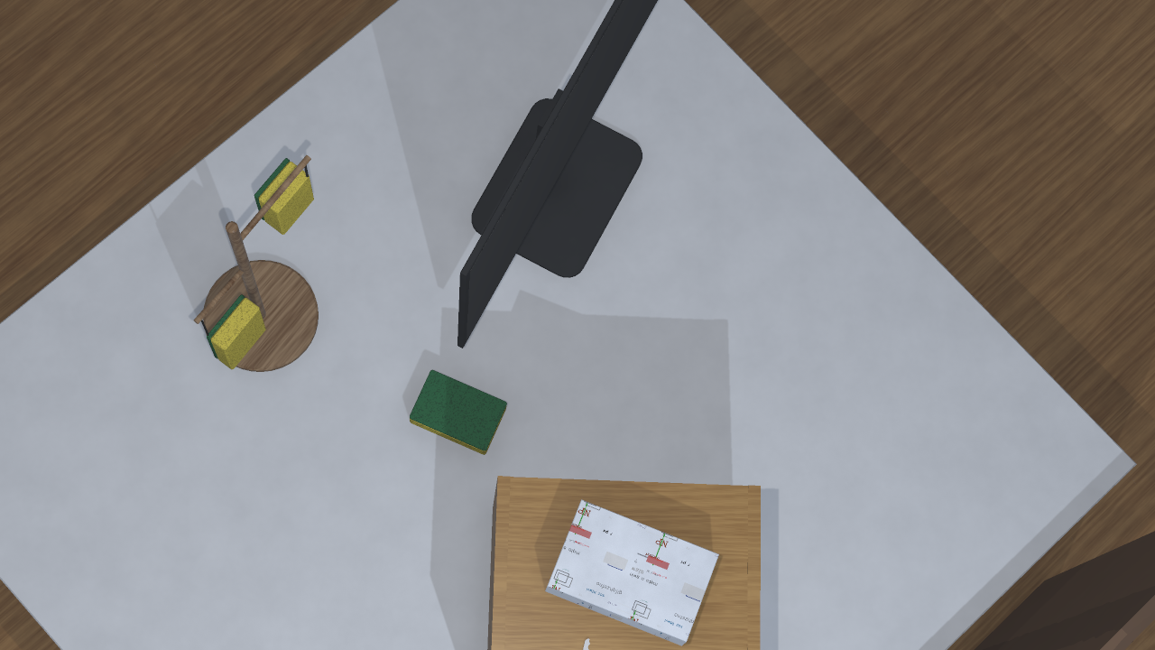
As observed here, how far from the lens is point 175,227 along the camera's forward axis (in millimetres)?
2766

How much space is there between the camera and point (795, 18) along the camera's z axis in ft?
12.04

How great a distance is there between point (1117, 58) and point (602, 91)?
1.38 m

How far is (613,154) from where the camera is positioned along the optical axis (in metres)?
2.82

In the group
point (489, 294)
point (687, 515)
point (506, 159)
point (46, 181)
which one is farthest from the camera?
point (46, 181)

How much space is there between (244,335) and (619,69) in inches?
24.49

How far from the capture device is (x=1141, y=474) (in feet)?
11.49

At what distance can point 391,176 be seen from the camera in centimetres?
280.4

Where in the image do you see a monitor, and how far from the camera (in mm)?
[556, 175], 2681 mm

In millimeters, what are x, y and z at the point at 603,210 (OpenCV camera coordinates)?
(35, -156, 2801)

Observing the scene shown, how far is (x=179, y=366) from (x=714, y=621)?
2.630ft

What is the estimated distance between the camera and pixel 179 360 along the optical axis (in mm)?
2721

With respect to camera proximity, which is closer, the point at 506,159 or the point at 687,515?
the point at 687,515

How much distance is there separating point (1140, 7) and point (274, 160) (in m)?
1.74

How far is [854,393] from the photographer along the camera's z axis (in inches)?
109.07

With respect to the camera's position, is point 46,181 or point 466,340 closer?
point 466,340

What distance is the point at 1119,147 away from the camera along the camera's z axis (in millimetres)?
3649

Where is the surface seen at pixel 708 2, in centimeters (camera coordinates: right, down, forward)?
(23.5, -57.7, 366.7)
